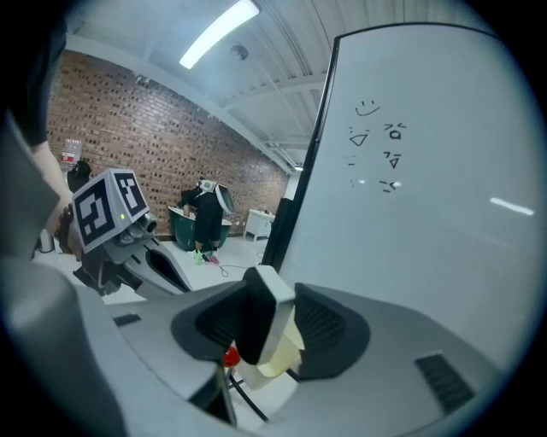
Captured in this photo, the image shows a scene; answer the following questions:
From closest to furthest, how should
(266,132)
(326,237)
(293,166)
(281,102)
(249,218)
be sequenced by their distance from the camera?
(326,237), (281,102), (266,132), (249,218), (293,166)

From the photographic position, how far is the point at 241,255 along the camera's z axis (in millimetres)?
2396

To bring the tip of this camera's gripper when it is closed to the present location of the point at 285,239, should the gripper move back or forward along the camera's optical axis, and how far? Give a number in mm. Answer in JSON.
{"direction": "forward", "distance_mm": 115}

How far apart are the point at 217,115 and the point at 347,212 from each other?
2807 millimetres

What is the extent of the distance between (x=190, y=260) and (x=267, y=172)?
291.2 centimetres

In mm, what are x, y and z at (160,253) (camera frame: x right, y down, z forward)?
(-169, 53, 153)

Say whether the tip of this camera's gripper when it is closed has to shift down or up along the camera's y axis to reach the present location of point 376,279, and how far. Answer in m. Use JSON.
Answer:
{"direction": "down", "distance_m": 0.020}

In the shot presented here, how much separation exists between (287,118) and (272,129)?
52.8cm

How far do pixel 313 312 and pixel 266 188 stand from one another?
383.6cm

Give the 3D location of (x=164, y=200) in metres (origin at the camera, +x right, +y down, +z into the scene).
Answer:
(-1.775, -0.287, 1.740)

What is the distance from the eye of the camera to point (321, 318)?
6.3 centimetres

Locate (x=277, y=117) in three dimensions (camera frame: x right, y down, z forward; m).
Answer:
(0.081, -1.924, 2.108)

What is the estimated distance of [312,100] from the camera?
5.050 feet

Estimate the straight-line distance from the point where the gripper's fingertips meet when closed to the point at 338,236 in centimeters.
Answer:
11.3

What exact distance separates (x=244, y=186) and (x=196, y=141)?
148.5 cm

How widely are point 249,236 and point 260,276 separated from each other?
3.588 m

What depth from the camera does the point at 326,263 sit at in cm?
16.7

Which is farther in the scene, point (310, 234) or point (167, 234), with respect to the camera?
point (167, 234)

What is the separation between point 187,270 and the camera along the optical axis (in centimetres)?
142.3

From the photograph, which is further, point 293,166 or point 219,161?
point 293,166

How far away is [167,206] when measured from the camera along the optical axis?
1807 millimetres

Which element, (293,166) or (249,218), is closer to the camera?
(249,218)

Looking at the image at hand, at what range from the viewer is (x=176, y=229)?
1779 mm

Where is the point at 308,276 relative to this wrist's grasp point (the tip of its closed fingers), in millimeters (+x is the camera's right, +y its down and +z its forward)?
(61, 36, 76)

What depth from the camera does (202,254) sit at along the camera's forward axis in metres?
1.782

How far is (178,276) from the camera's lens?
0.160m

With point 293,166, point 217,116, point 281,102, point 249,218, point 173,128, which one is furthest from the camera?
point 293,166
